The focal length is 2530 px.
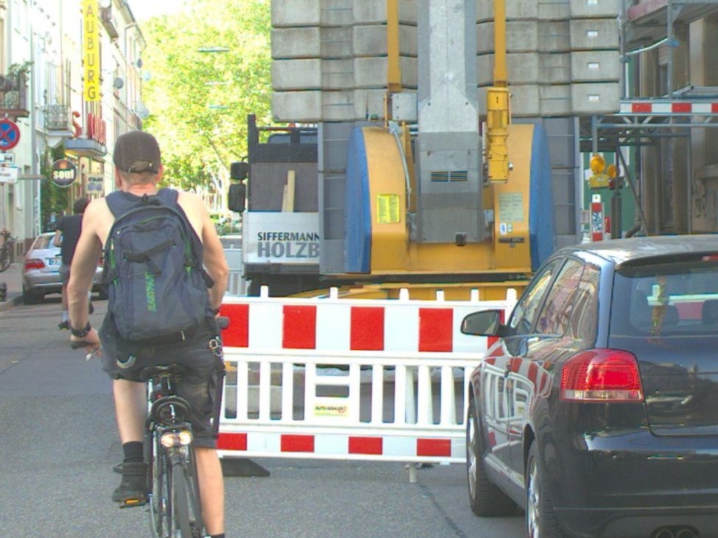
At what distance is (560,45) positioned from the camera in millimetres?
23125

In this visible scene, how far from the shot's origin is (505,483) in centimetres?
1264

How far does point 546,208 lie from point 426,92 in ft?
7.27

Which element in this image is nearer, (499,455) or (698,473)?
(698,473)

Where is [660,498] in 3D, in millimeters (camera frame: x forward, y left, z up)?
(9733, -1160, -879)

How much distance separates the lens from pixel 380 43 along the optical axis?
911 inches

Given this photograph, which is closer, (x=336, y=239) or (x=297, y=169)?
(x=336, y=239)

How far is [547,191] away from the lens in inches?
853

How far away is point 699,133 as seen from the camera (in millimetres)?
31002

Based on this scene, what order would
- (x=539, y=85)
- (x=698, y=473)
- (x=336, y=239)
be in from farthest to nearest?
1. (x=336, y=239)
2. (x=539, y=85)
3. (x=698, y=473)

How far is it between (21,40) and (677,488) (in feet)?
209

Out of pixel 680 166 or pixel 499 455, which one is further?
pixel 680 166

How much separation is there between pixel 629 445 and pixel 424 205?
12.1m

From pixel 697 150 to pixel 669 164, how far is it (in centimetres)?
211

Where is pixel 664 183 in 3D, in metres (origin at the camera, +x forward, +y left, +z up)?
(33.32, -4.03, 1.13)

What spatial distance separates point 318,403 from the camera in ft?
69.3

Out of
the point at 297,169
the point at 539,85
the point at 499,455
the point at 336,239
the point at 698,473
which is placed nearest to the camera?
the point at 698,473

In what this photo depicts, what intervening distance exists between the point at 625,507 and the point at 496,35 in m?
11.8

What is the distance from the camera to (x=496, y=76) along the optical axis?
2122 centimetres

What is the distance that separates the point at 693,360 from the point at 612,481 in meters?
0.57

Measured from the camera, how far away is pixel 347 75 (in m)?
23.3

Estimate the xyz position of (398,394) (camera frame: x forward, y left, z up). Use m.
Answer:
(21.92, -0.34, -1.08)

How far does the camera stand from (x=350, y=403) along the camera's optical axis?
20.9 metres
